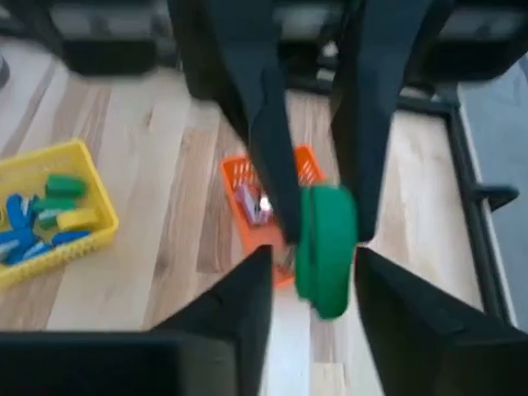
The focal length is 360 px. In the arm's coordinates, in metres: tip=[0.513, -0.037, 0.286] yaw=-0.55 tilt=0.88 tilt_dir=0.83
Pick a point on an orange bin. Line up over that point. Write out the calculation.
Orange bin: at (238, 169)
Where the gripper would land: (315, 259)
Gap right in the image ≈ -0.005 m
Gap up in the image ≈ 0.193 m
Image right, in the arm's axes = (cos(yaw), sin(yaw)) = (cos(-0.55), sin(-0.55)) = (0.853, -0.523)
Image up, in the arm's axes = (-sin(yaw), cos(yaw)) = (0.523, 0.853)
Move = gap right * image right + gap up * image up = -0.005 * (0.853, -0.523) + 0.193 * (0.523, 0.853) = (0.097, 0.167) m
Goal = tip + move = (0.513, -0.037) + (0.097, 0.167) = (0.610, 0.130) m
Distance to move = sqrt(0.097^2 + 0.167^2) = 0.193 m
Lined up before the move (within 0.02 m)? 0.193 >= 0.02, so no
